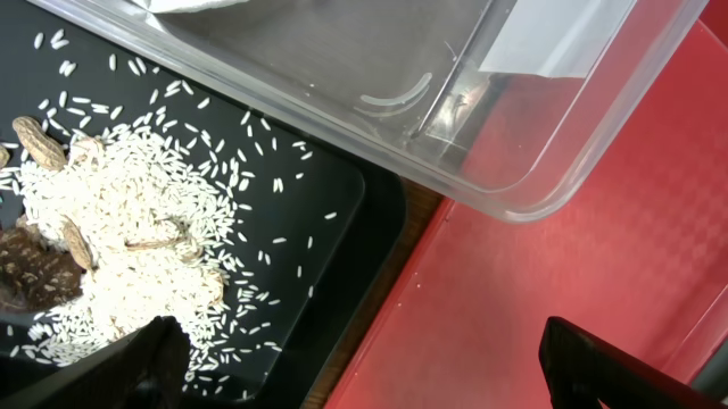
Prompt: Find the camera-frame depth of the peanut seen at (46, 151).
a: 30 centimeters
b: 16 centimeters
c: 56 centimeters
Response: b: 16 centimeters

